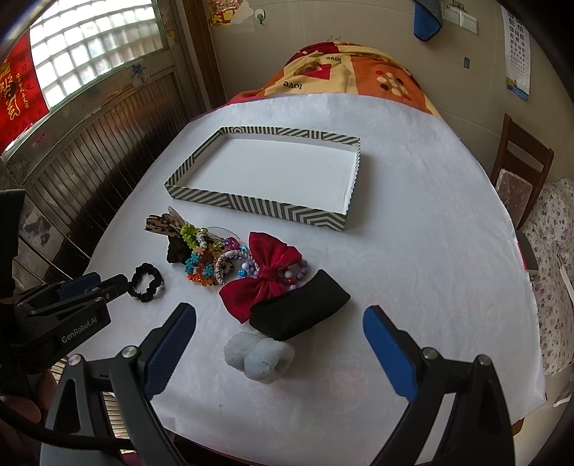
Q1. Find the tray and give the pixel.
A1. (262, 206)

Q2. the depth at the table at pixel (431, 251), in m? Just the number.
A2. 0.270

